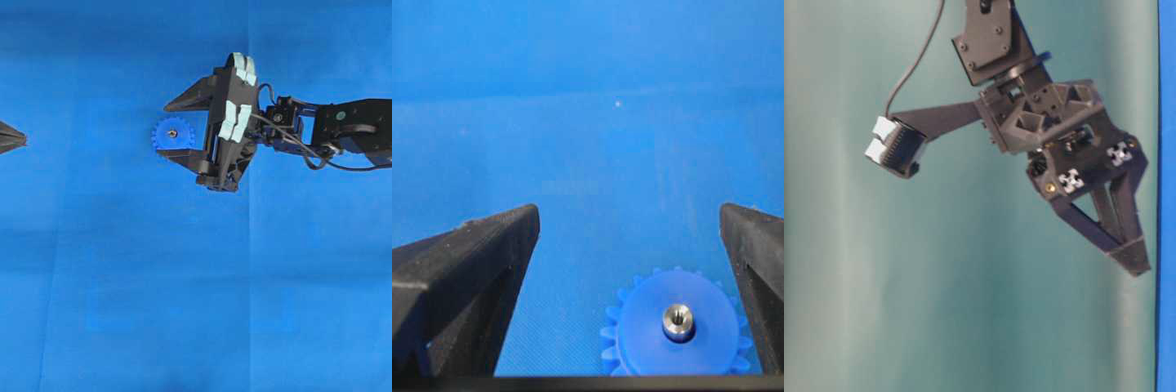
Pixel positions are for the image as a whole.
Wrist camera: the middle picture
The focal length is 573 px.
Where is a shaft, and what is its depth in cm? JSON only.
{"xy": [677, 320], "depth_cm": 22.2}
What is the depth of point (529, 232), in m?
0.159
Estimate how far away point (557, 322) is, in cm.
26.9
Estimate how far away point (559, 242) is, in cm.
29.1
